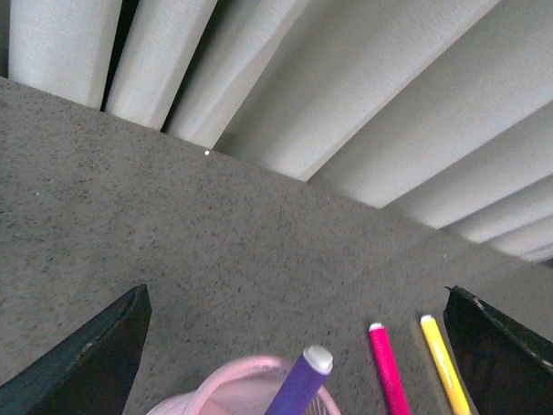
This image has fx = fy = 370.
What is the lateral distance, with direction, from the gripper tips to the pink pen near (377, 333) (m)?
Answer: Looks like 0.106 m right.
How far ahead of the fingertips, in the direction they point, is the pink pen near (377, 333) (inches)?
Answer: About 7.0 in.
